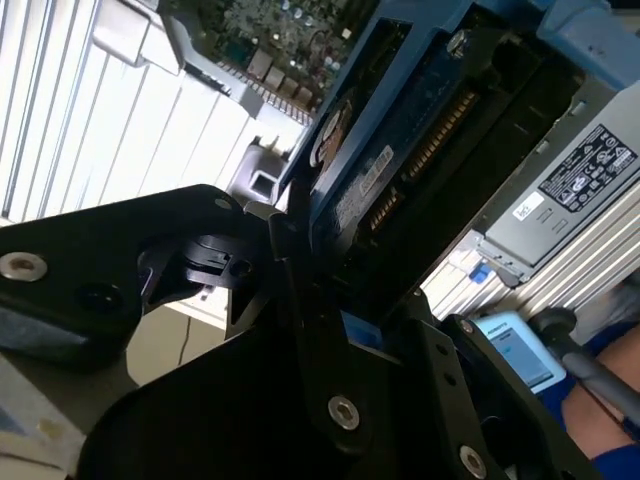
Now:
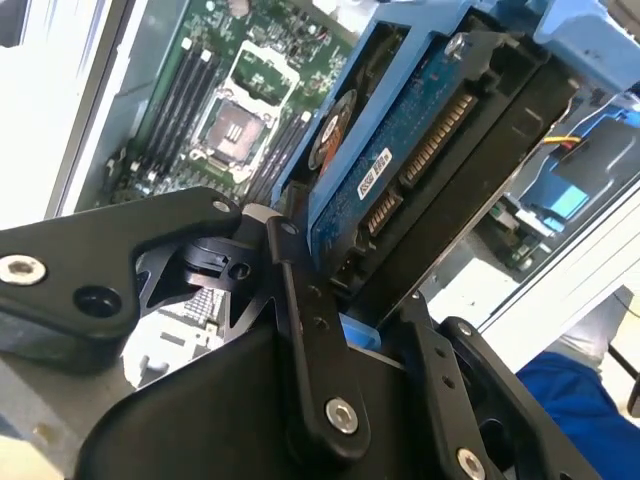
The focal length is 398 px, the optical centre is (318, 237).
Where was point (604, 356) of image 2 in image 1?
out of view
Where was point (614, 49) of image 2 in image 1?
moved
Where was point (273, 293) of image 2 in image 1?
on the gripper
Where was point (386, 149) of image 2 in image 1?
moved
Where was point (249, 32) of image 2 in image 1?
out of view
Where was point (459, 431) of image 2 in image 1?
on the gripper
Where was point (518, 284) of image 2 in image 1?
out of view
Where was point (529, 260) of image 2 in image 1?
out of view
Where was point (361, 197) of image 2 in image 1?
moved
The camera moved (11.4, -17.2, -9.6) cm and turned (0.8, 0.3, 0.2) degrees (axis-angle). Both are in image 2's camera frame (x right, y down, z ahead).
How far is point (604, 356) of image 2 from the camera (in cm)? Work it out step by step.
Same point in image 1: out of view, so can't triangulate
Estimated depth: about 112.4 cm
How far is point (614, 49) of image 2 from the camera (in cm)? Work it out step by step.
Same point in image 1: it moved, so can't triangulate
Estimated depth: about 7.4 cm
